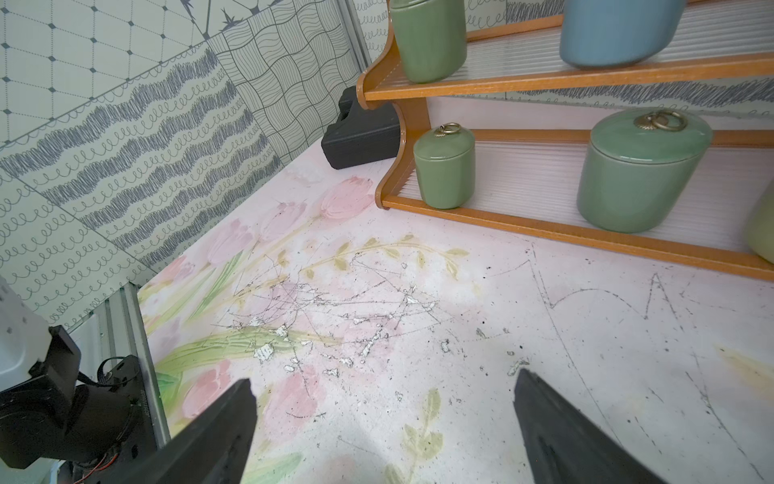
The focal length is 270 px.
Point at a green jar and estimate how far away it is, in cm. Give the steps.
Position in the image: (444, 148)
Edge pixels: (416, 167), (474, 165)
Apparent size = √((474 − 416)² + (167 − 165)²) = 58 px
Physical size ≈ 7.0 cm
Depth = focal length × physical size ÷ apparent size = 270 × 7.0 ÷ 58 = 32.6 cm
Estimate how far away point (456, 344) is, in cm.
27.8
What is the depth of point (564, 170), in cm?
36.0
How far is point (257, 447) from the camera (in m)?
0.275
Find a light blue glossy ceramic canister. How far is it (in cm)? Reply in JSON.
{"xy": [614, 32], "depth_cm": 19.7}
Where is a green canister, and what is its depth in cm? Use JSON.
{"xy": [649, 147], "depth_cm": 22.3}
